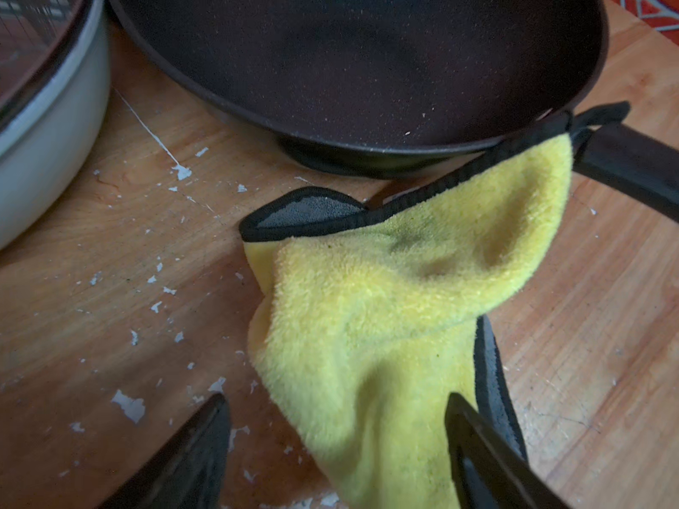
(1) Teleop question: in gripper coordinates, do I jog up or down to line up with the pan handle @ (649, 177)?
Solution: It's up in the gripper's frame.
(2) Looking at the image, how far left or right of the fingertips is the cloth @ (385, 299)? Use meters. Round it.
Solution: Roughly 0.02 m right for the cloth @ (385, 299).
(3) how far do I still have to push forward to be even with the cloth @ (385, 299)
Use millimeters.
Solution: Something like 33 mm.
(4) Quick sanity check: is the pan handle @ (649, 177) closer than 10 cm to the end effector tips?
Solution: No
